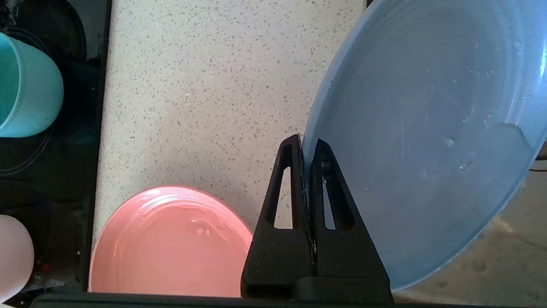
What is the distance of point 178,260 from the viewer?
293 millimetres

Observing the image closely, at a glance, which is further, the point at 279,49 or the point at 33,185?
the point at 33,185

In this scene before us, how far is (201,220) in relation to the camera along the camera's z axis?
10.96 inches

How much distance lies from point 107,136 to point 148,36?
125 mm

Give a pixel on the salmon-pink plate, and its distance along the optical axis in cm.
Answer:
(171, 244), 29.4 cm

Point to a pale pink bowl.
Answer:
[12, 252]

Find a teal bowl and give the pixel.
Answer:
(25, 90)

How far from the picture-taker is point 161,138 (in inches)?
11.89

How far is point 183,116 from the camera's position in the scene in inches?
11.58

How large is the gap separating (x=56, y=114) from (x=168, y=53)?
0.163 m

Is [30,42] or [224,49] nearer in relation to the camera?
[224,49]

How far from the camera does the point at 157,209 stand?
0.947 feet

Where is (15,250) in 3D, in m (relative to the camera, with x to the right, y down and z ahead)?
(-0.300, 0.106, 0.316)

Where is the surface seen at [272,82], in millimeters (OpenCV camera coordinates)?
(-2, -73, 268)

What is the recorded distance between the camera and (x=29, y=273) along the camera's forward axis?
0.336m

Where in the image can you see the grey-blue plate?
(427, 128)

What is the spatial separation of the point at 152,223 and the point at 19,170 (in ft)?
0.690

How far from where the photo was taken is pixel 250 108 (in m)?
0.274

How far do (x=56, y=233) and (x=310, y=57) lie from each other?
0.369m

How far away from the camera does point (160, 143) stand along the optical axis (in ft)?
0.992
